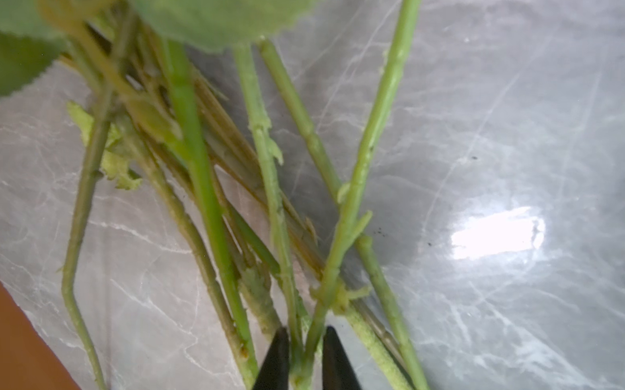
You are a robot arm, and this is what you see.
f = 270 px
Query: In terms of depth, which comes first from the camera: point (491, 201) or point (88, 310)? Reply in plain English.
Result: Should be point (491, 201).
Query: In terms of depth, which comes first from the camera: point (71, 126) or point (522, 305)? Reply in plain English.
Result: Should be point (522, 305).
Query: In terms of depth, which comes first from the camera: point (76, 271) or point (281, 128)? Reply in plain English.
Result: Should be point (281, 128).
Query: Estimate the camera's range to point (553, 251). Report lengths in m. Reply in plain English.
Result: 0.089 meters or so.
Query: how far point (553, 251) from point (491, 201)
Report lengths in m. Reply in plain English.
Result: I'd say 0.026 meters.
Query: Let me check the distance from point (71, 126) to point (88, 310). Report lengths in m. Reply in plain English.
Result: Approximately 0.128 meters.
